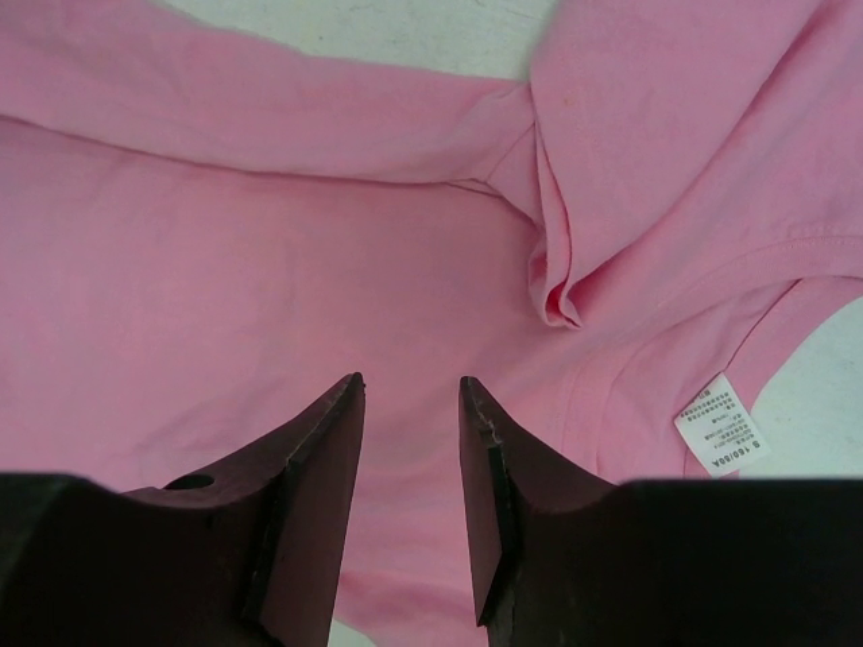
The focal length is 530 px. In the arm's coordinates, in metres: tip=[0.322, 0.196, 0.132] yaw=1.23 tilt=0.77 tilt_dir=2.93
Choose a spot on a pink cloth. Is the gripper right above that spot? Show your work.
Pink cloth: at (205, 263)
Spot straight below the gripper: (446, 337)
Offset right in the image ≈ -0.125 m
Offset up in the image ≈ 0.035 m
Image right, in the arm's axes = (cos(yaw), sin(yaw)) = (cos(1.23), sin(1.23)) = (0.334, 0.942)
Image up, in the arm's axes = (-sin(yaw), cos(yaw)) = (-0.942, 0.334)
Move = offset right * image right + offset up * image up = -0.125 * (0.334, 0.942) + 0.035 * (-0.942, 0.334) = (-0.075, -0.106) m
Target = tip + move = (0.322, 0.196) + (-0.075, -0.106) = (0.247, 0.090) m
Length of the move = sqrt((-0.075)^2 + (-0.106)^2) = 0.130 m
Lined up (within 0.02 m)? 0.130 >= 0.02, so no
